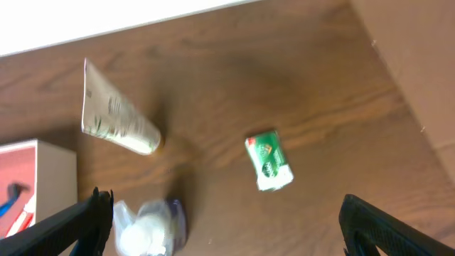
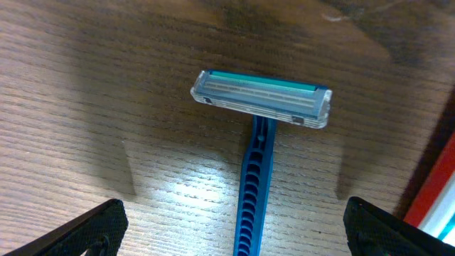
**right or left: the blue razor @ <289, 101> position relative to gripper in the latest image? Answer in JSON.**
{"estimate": "right"}

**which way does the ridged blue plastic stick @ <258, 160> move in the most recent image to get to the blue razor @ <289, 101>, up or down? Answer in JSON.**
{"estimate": "up"}

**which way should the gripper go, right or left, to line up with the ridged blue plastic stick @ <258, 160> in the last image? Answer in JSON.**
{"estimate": "right"}

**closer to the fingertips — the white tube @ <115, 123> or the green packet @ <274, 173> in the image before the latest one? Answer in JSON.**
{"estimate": "white tube"}

